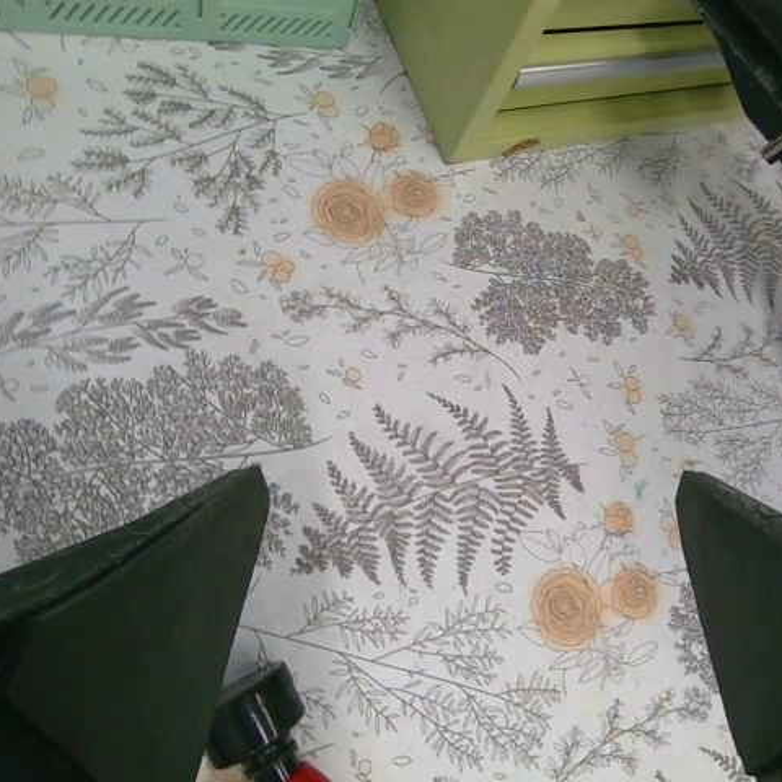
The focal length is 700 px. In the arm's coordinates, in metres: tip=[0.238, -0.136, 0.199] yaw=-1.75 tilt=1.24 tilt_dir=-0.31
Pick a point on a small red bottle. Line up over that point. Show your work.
Small red bottle: pixel (253, 742)
Where the gripper would land: (322, 572)
Error right in the picture ~ -0.026 m
Error up in the picture ~ -0.066 m
Picture right, in the arm's axes = (cos(yaw), sin(yaw)) = (cos(-1.75), sin(-1.75)) = (-0.178, -0.984)
Picture up, in the arm's axes = (-sin(yaw), cos(yaw)) = (0.984, -0.178)
Move = error right * picture right + error up * picture up = -0.026 * (-0.178, -0.984) + (-0.066) * (0.984, -0.178) = (-0.060, 0.037) m
Target = tip + move = (0.238, -0.136) + (-0.060, 0.037) = (0.178, -0.099) m
Distance to move = sqrt((-0.060)**2 + 0.037**2) = 0.070 m
Lined up before the move (within 0.02 m)? 0.070 >= 0.02, so no
